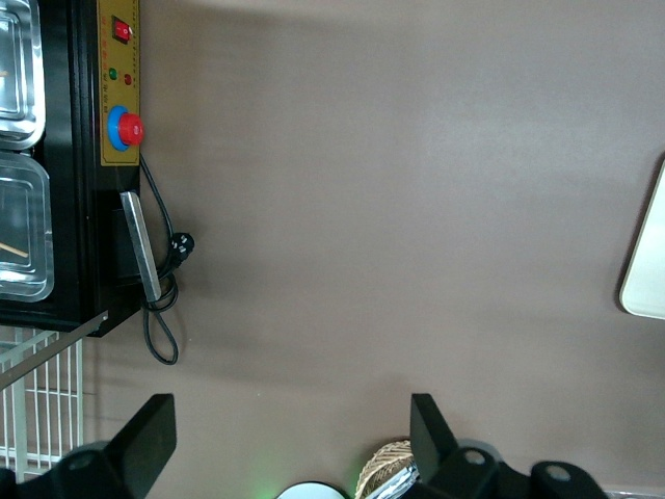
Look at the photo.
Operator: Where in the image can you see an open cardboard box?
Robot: I don't see the open cardboard box anywhere in the frame.
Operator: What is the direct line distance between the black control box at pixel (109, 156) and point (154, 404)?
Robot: The segment joining the black control box at pixel (109, 156) and point (154, 404) has a length of 462 millimetres.
